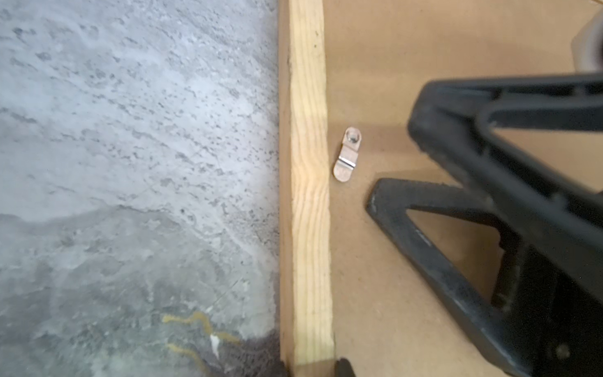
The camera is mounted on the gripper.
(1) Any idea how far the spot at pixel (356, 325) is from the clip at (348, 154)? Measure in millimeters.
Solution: 64 millimetres
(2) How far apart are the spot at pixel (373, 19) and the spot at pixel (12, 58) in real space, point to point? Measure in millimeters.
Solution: 139 millimetres
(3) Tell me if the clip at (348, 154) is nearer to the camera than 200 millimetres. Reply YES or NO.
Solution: YES
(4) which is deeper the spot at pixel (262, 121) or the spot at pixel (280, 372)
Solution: the spot at pixel (262, 121)
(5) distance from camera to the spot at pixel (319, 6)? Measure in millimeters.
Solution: 114 millimetres
